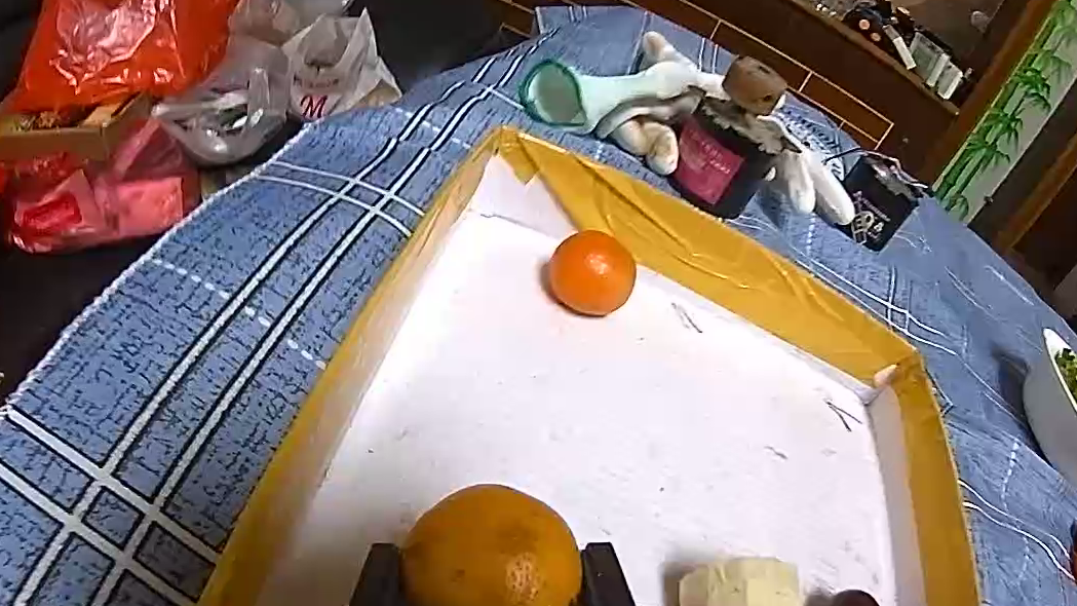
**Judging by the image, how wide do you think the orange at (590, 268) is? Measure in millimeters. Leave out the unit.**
32

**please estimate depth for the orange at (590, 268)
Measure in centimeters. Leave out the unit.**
22.8

